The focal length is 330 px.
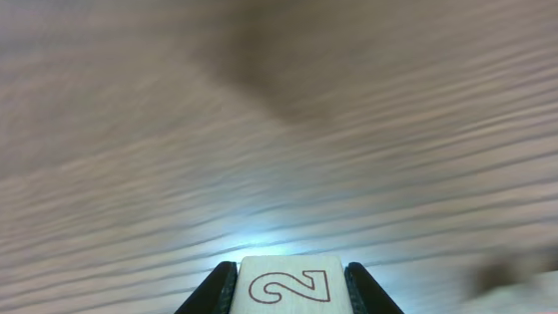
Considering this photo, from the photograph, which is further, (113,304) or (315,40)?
(113,304)

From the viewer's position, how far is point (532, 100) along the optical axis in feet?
0.622

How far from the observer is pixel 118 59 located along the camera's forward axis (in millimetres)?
193

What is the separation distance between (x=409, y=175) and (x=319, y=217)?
61mm

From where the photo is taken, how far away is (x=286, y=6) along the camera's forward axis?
187 mm

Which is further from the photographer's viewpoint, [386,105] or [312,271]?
[386,105]

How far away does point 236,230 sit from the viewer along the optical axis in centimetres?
20.3

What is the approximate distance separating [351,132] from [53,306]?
0.734 feet

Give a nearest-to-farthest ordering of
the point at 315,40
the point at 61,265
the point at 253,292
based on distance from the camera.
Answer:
the point at 253,292, the point at 315,40, the point at 61,265

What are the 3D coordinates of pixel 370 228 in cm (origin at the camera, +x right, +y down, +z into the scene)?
(5.8, 4.5, 20.1)

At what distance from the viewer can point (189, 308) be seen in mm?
66

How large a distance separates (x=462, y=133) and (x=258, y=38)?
0.135 meters

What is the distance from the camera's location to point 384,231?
20.1cm

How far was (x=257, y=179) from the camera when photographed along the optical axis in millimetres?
199

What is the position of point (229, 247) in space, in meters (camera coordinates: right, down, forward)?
(-0.031, 0.058, 0.205)

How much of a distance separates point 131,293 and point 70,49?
0.155 metres

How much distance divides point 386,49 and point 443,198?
3.86 inches

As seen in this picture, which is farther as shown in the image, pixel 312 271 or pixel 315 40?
pixel 315 40

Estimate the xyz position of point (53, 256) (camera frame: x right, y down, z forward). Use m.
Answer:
(-0.145, 0.064, 0.208)

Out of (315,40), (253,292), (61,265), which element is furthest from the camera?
(61,265)

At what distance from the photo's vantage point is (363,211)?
0.656ft

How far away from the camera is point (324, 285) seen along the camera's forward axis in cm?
7.8

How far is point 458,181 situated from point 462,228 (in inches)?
1.21
